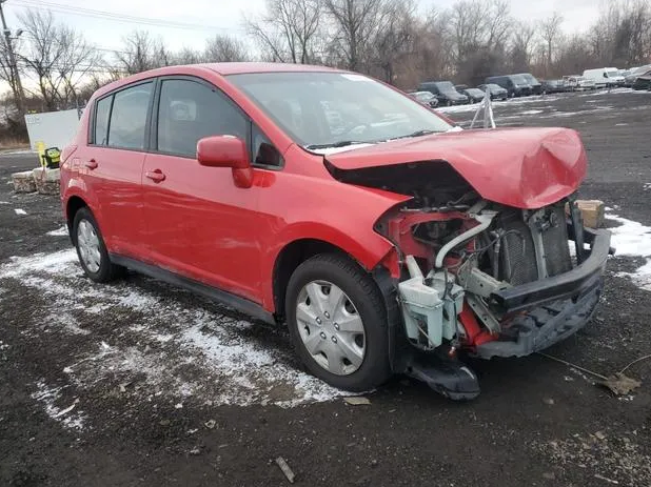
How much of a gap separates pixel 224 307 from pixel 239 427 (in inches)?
68.5

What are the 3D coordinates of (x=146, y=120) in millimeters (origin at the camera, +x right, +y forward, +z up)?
(-1377, 4281, 951)

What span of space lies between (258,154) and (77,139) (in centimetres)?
286

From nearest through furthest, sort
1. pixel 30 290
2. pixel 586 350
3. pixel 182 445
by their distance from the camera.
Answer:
pixel 182 445
pixel 586 350
pixel 30 290

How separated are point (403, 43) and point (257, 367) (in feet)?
203

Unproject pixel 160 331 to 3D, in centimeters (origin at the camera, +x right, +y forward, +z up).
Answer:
(-124, 416, -66)

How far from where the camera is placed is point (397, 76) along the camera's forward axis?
59.3 metres

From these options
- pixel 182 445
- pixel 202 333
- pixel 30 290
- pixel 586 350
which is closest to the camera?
pixel 182 445

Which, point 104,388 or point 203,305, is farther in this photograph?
point 203,305

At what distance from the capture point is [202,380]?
3.39 meters

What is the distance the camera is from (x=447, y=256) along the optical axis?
9.15 ft

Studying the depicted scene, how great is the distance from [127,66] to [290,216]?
5535 centimetres

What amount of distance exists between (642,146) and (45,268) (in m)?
12.0

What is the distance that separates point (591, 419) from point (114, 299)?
3931 millimetres

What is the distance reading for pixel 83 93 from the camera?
52.4 metres

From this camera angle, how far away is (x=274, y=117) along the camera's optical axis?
3.37m

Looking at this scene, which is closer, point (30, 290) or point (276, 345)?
point (276, 345)

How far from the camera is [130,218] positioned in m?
4.48

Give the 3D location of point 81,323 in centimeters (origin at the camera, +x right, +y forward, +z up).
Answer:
(-197, 448, -65)

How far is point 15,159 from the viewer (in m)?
27.1

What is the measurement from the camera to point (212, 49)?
215 ft

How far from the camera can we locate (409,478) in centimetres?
241

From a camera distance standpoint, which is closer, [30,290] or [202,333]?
[202,333]
